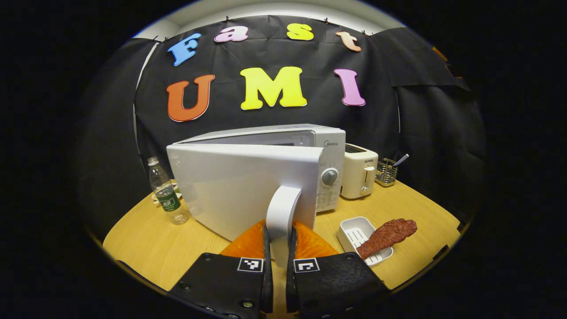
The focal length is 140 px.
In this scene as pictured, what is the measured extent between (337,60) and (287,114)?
56.0cm

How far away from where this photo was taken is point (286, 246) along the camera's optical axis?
111mm

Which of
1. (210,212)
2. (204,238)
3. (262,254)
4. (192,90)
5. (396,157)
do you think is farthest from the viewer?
(396,157)

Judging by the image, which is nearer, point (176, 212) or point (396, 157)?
point (176, 212)

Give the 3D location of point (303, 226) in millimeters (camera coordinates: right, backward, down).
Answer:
(20, -118, 68)

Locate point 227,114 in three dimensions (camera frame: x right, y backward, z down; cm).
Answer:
(-27.7, -63.9, -27.1)

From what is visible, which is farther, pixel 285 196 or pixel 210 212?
pixel 210 212

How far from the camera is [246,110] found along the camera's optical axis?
655 millimetres

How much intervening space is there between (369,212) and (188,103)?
36.84 inches

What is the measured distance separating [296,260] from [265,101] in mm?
732

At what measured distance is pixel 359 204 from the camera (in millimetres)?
362

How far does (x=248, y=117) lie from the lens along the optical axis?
2.184 feet

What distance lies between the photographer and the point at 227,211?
184 mm

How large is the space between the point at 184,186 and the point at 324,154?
0.972 ft

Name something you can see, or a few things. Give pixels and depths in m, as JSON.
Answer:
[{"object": "microwave", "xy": [330, 153], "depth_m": 0.278}, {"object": "bottle", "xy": [165, 191], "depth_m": 0.260}, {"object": "toaster", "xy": [359, 176], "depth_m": 0.357}]

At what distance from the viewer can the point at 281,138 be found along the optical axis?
0.28 m

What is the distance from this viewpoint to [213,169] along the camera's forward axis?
0.532 feet

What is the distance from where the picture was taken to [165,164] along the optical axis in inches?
24.36
